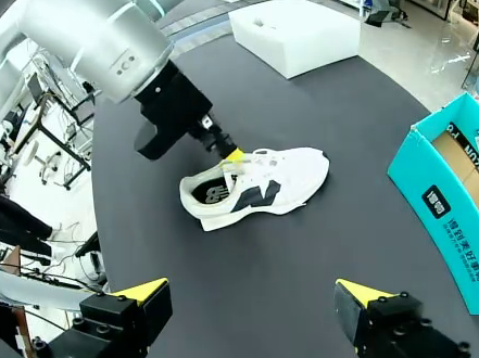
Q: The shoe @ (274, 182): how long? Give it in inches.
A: ~11.1 inches
